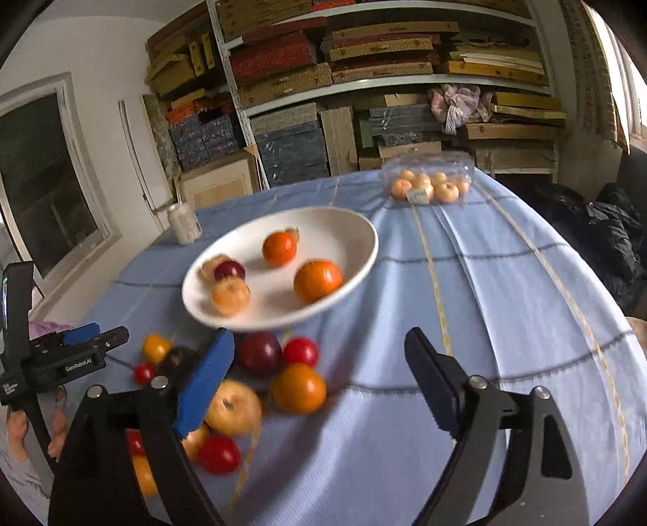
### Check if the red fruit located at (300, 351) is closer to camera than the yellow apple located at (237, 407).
No

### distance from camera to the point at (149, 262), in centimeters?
Roughly 48.9 cm from the viewpoint.

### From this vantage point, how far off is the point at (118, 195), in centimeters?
The camera is 109.7 cm from the point at (118, 195).

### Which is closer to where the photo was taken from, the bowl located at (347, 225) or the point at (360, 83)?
The bowl located at (347, 225) is the nearer one.

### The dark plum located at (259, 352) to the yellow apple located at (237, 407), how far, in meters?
It's about 0.052 m.

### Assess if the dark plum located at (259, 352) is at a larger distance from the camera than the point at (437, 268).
No

